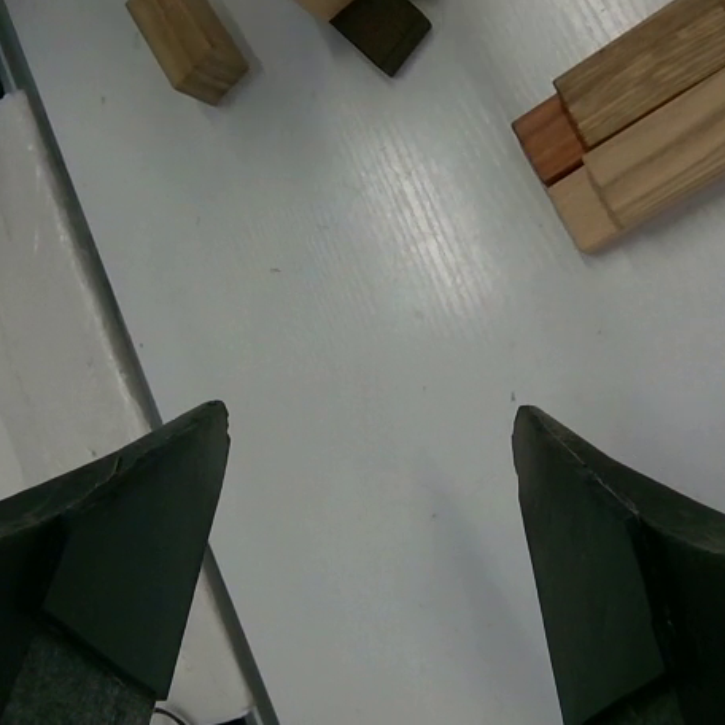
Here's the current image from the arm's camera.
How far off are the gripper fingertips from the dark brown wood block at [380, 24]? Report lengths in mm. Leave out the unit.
205
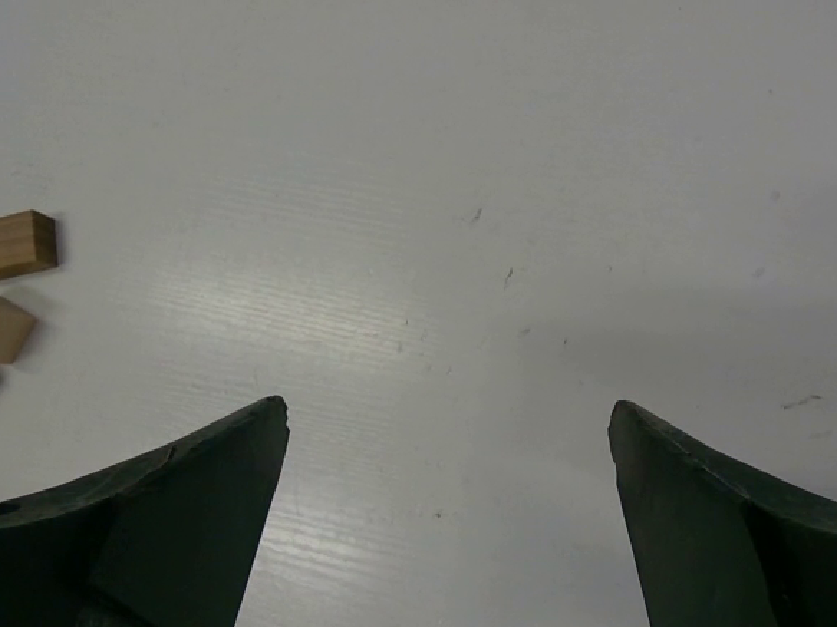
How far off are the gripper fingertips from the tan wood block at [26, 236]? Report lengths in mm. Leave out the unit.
290
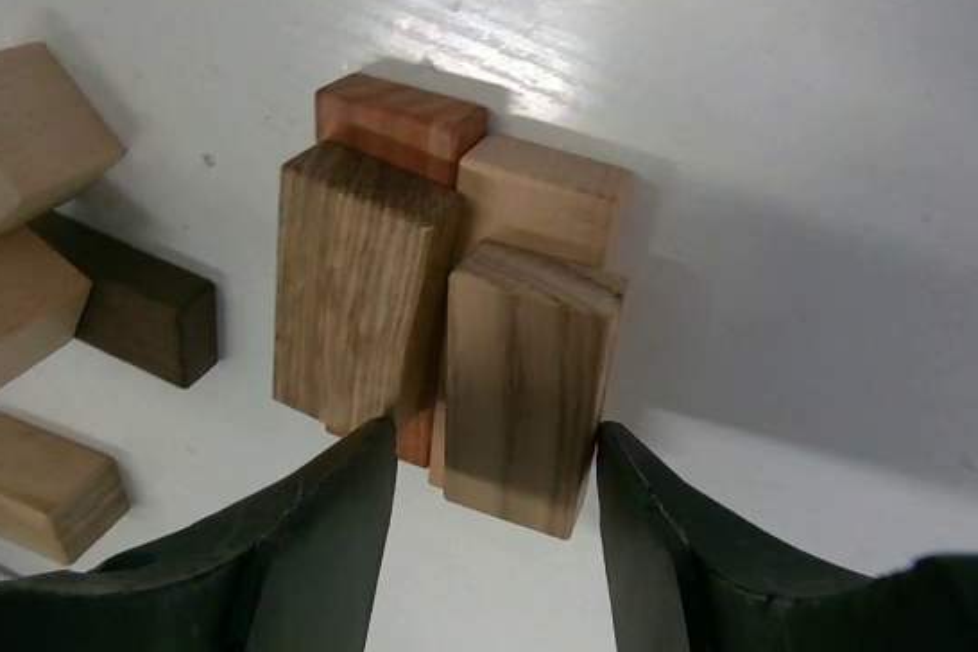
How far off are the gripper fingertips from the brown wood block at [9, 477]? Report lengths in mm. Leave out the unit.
201
